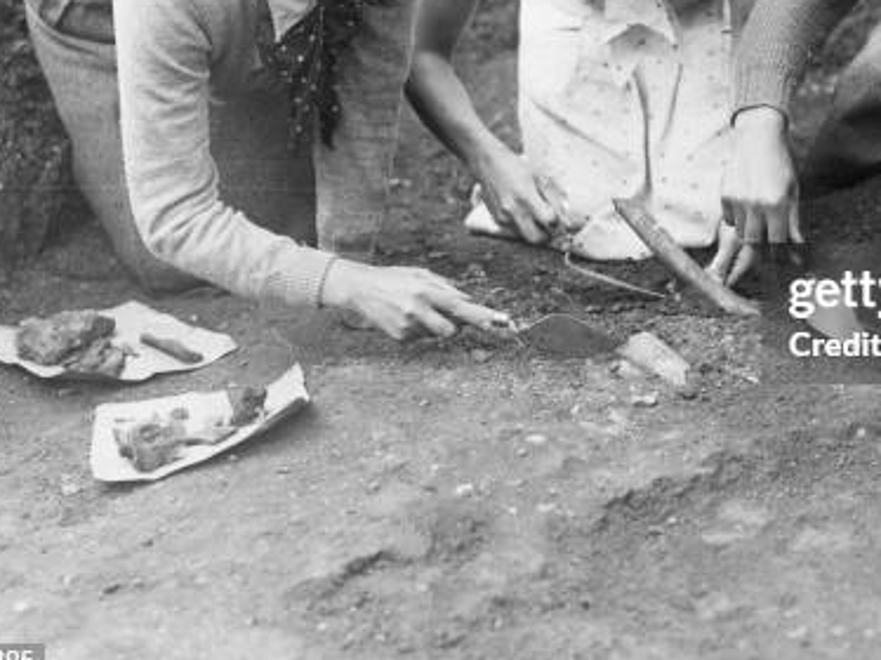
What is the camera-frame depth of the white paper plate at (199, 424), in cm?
297.2
